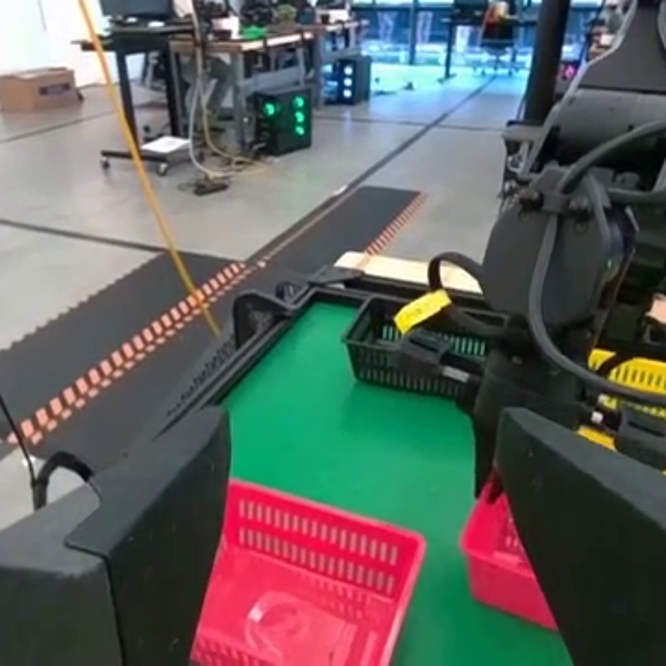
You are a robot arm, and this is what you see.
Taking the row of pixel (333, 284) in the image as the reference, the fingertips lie below it.
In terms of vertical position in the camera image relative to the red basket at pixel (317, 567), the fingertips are further up.
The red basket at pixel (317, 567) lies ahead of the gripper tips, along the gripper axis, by 0.243m.
